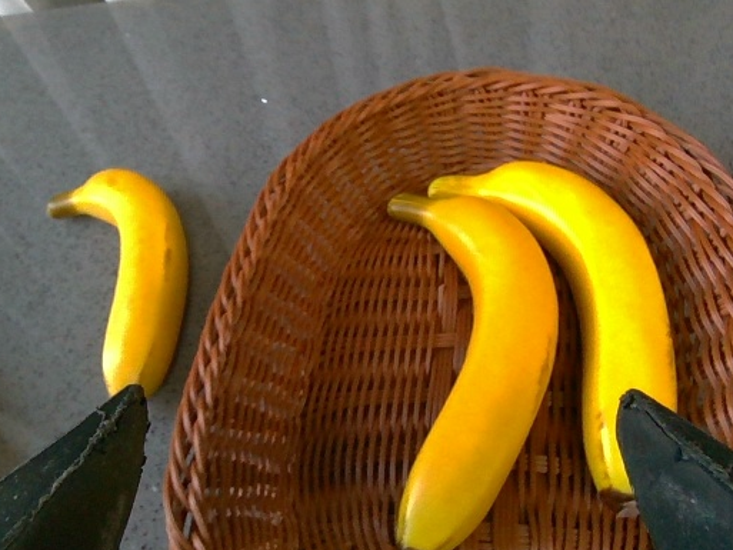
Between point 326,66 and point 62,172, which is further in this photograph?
point 326,66

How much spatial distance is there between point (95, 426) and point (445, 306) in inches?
9.43

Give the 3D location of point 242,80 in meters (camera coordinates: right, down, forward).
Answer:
(-0.107, -0.166, 0.481)

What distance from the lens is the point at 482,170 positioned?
358mm

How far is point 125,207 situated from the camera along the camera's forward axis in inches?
13.85

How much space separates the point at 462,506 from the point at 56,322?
0.27 m

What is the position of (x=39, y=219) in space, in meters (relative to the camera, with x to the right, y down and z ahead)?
(-0.242, -0.041, 0.407)

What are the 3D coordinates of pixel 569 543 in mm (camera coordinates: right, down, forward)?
(83, 110, 236)

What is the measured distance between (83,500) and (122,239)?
0.959 feet

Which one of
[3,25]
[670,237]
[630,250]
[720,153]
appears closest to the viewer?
[630,250]

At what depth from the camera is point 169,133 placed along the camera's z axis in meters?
0.45

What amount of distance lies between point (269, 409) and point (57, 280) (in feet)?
0.66

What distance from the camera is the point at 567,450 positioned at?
0.843ft

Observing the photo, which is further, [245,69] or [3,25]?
[3,25]

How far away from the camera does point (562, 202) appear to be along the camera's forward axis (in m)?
0.29

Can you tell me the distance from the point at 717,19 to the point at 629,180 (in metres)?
0.24

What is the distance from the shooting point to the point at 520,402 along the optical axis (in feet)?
0.77

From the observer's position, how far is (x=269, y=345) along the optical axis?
0.28 meters

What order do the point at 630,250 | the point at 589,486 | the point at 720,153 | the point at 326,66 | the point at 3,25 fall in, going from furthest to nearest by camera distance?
the point at 3,25 → the point at 326,66 → the point at 720,153 → the point at 630,250 → the point at 589,486

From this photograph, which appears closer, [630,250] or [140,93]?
[630,250]

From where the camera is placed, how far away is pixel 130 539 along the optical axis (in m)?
0.27

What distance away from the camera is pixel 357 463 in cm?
26.4

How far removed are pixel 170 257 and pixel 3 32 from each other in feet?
1.48
